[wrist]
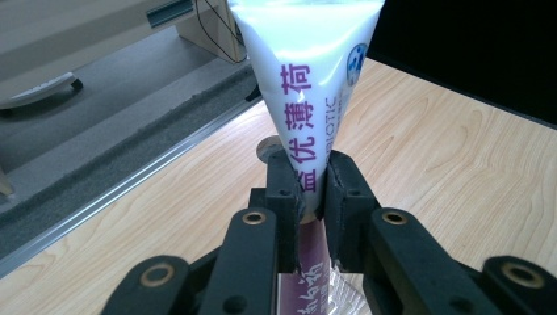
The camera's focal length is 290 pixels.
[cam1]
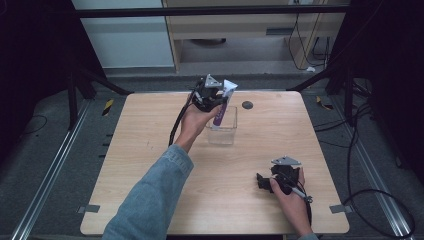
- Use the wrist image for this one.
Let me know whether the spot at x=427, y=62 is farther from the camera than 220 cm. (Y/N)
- N.
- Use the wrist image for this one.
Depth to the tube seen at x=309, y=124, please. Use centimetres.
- 8.2 cm.
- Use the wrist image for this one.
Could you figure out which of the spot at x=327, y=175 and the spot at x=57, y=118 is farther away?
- The spot at x=57, y=118.
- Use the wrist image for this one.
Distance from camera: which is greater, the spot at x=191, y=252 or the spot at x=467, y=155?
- The spot at x=467, y=155.
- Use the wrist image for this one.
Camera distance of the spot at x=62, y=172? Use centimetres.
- 116.1 cm.
